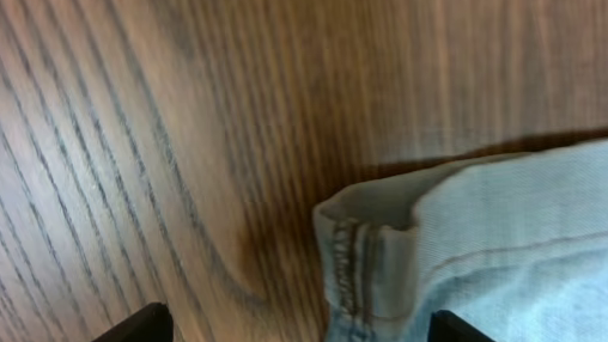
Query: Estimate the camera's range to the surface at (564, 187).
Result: 119 millimeters.
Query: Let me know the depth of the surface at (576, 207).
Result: 120 millimeters.
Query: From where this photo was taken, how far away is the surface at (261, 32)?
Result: 108 millimeters.
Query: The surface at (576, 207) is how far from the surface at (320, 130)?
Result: 84 millimeters.
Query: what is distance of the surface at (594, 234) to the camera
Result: 123 millimeters.
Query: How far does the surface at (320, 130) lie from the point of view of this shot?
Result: 114 millimeters.
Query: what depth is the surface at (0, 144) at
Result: 113 millimeters.
